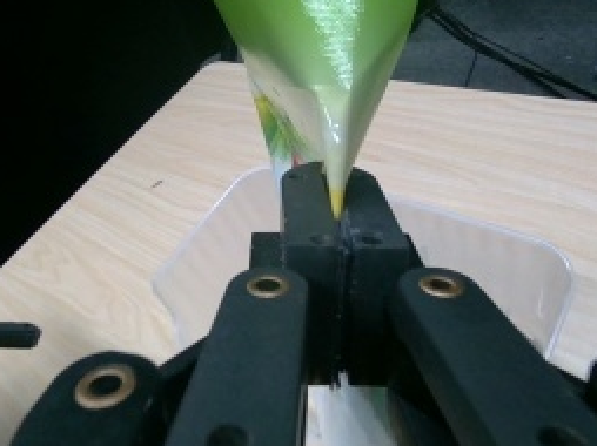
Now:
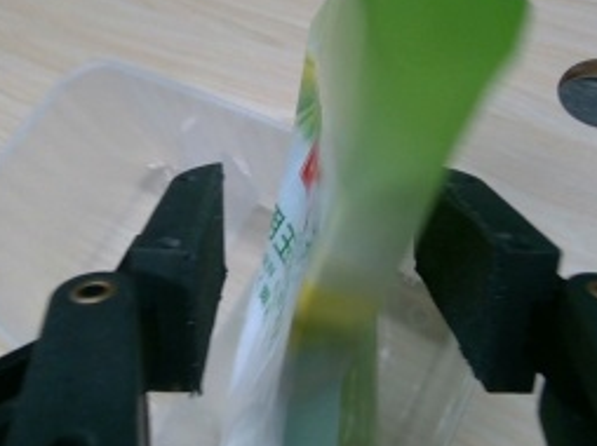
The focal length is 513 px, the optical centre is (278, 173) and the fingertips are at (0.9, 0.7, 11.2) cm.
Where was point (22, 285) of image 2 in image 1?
[199, 325]
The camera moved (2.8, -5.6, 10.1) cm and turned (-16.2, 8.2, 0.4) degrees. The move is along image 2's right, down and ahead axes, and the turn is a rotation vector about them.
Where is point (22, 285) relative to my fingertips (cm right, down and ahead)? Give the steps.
Same point in image 1: (199, 325)
Lens distortion: small
Corrected for the turn = (199, 325) rotated by (16.2, -8.2, -0.4) degrees = (127, 179)
Shift in y = 179 - 285 = -106 px
Pixels from centre = 179 - 173 = 6 px
Depth = (focal length · move down - pixels from centre · move ahead) / shift = (513 · (-5.6) - 6 · 10.1) / (-106) = (-2872.8 - 60.6) / (-106) = -2933.4 / (-106) = 27.7 cm
Right of the camera = (x - centre x) · depth / focal length = (22 - 278) · 27.7 / 513 = -13.8 cm
Down from the camera = (y - centre y) · depth / focal length = (285 - 173) · 27.7 / 513 = 6.0 cm
Offset = (right, down, depth) - fingertips = (-13.8, 6.0, 27.7) - (0.9, 0.7, 11.2) = (-14.7, 5.3, 16.5) cm
Between the fingers? no
